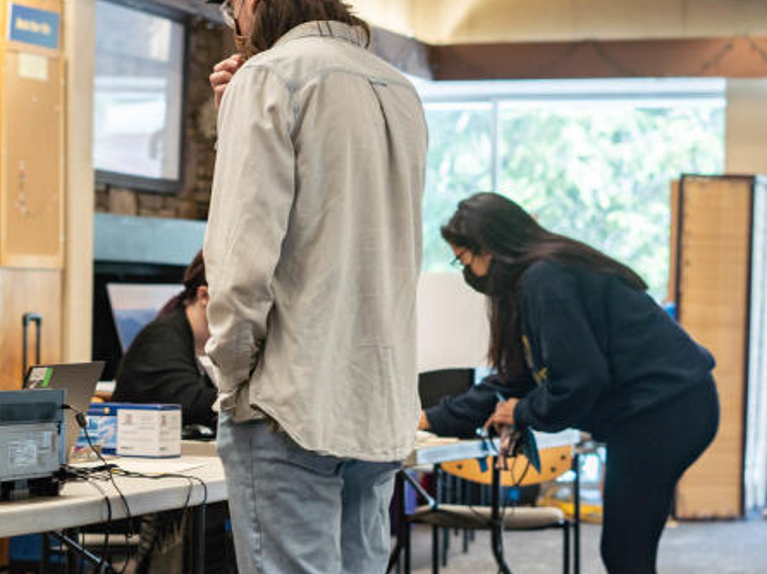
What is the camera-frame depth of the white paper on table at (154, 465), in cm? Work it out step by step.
Edge pixels: (112, 468), (206, 466)
Actual size across the view ≈ 19.4 cm
Size in pixels = √((206 - 112)² + (468 - 466)²) = 94 px
Focal length ≈ 1830 px
Distance from the camera = focal length × actual size / size in pixels = 1830 × 19.4 / 94 = 377.7 cm
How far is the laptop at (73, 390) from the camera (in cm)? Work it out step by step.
Edge pixels: (23, 386), (96, 386)
Actual size across the view ≈ 14.5 cm
Size in pixels = 96 - 23 = 73 px
Distance from the camera = focal length × actual size / size in pixels = 1830 × 14.5 / 73 = 363.5 cm
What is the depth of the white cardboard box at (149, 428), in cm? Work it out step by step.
Edge pixels: (116, 431), (182, 431)
Actual size across the view ≈ 14.0 cm
Size in pixels = 182 - 116 = 66 px
Distance from the camera = focal length × actual size / size in pixels = 1830 × 14.0 / 66 = 388.2 cm
